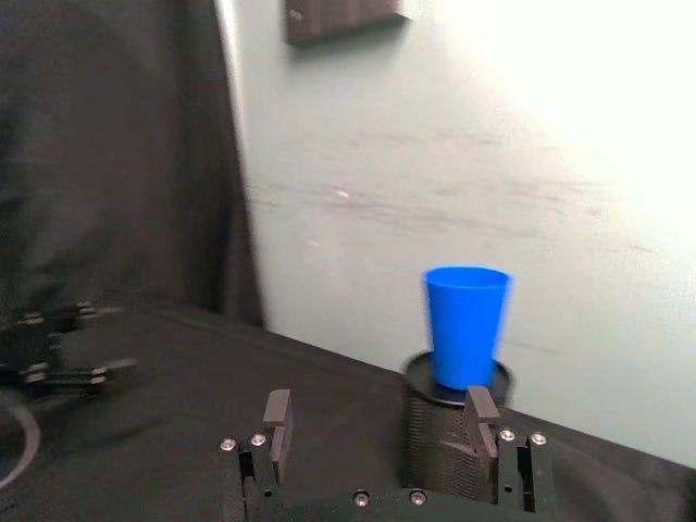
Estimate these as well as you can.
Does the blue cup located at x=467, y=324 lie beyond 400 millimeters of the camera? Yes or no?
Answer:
No
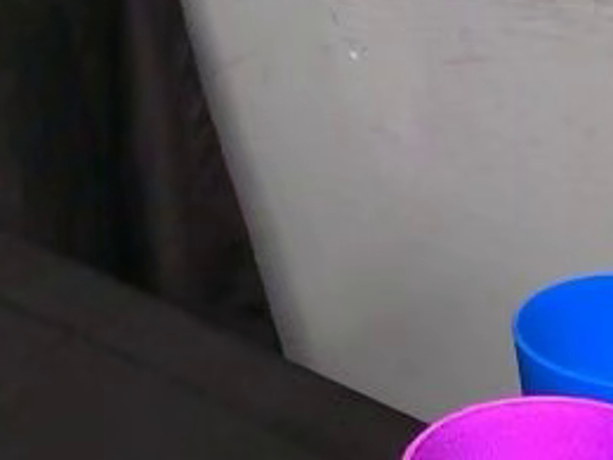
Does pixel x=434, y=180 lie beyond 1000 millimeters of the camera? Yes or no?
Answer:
No
